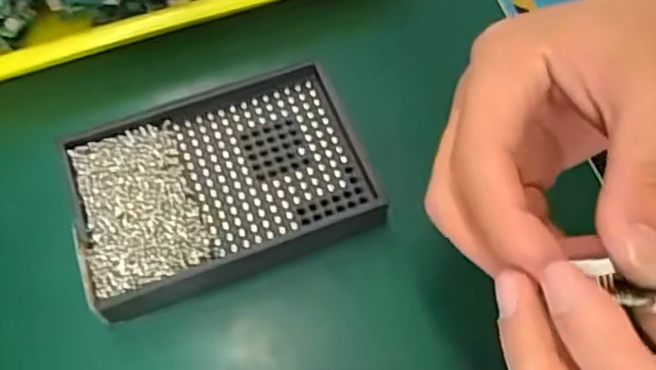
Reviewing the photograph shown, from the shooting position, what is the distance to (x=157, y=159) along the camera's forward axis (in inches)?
12.18

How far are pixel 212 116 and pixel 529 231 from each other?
0.620 ft

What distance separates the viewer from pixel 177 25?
33.5cm

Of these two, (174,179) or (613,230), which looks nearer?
(613,230)

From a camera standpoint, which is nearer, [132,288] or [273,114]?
[132,288]

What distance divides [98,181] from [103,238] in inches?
1.13

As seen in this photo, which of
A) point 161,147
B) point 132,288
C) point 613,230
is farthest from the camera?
point 161,147

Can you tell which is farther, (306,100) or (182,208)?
(306,100)

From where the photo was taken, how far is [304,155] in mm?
316

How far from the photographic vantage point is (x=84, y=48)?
0.324 metres

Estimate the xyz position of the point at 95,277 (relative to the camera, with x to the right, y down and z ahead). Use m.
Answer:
(-0.102, 0.040, 0.282)

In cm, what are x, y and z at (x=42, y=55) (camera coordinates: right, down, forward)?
(-14.2, -6.5, 31.9)

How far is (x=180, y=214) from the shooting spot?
29.7 centimetres

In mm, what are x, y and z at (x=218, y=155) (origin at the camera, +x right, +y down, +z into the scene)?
(-54, -15, 314)

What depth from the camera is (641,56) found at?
0.201m

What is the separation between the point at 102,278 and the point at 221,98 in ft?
0.337

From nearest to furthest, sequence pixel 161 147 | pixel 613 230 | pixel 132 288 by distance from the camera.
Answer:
1. pixel 613 230
2. pixel 132 288
3. pixel 161 147

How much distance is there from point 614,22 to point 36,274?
0.486 m

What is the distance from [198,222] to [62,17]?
14.7 cm

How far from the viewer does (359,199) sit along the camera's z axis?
0.307 meters

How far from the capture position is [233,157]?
31.4cm

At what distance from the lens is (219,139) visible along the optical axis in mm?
317
